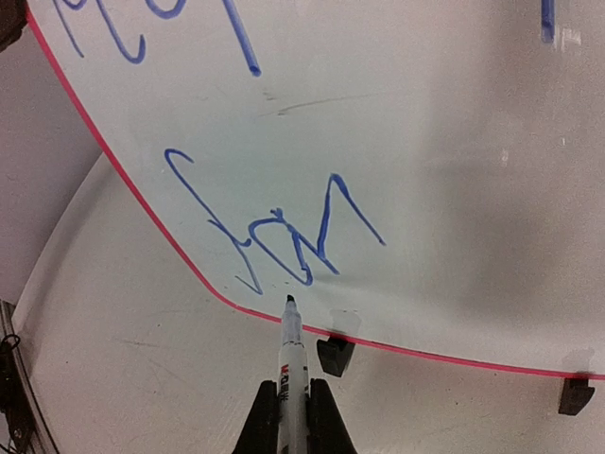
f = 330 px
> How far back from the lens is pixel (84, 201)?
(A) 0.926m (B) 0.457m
(B)
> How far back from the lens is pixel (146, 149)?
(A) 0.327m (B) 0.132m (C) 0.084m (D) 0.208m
(B)
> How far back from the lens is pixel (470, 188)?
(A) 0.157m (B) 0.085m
(B)
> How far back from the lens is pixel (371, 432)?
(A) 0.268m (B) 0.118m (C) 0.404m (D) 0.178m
(D)
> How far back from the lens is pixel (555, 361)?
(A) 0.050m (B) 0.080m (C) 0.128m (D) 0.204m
(C)
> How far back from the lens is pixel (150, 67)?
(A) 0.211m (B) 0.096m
(B)
